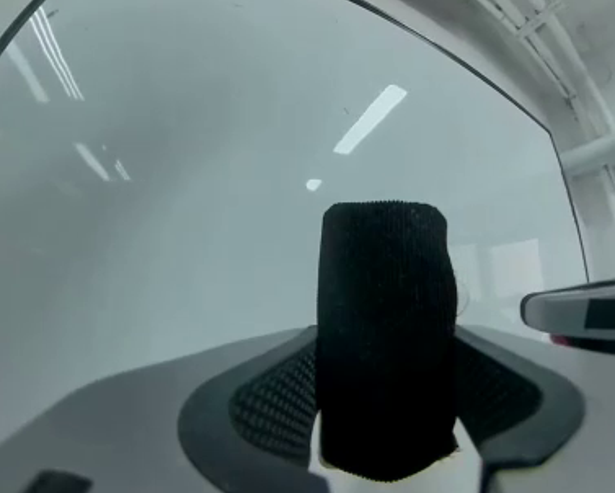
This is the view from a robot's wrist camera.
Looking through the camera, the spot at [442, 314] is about 0.083 m away.
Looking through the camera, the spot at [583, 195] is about 1.274 m away.
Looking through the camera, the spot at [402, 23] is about 0.329 m away.
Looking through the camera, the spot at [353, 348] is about 0.091 m away.
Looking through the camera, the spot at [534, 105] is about 1.243 m away.
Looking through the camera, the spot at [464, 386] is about 0.075 m away.
